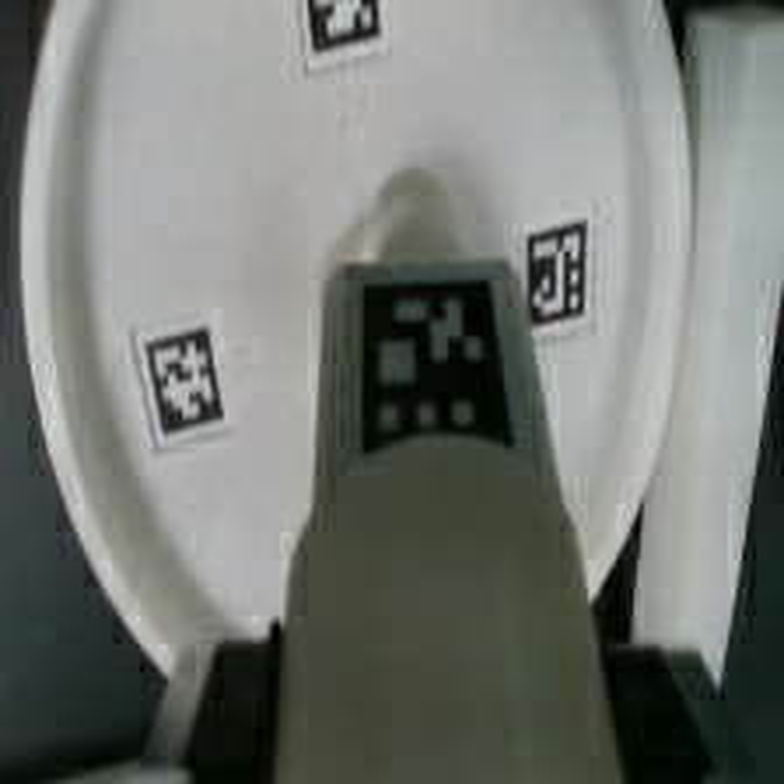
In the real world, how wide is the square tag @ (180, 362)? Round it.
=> 1 inch
